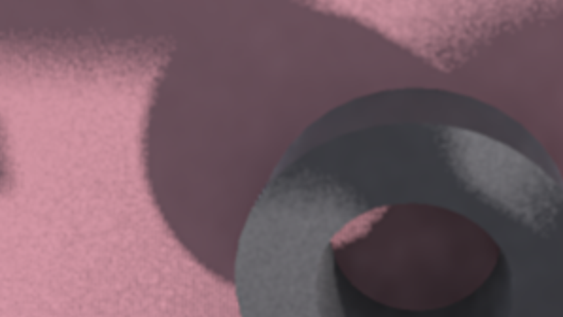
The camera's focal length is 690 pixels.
(1) If you stretched a string from pixel (59, 57) straight to pixel (548, 136), how long would it be? A rough figure will do.
Solution: About 0.09 metres.
(2) Give me the depth of pixel (119, 223). A rough figure will do.
Solution: 0.14 metres.
(3) Does pixel (548, 136) fall at a range of less than 0.08 metres from the camera? (yes/no)
Solution: No.
(4) please estimate depth for pixel (337, 134)
A rough figure will do.
Solution: 0.10 metres.
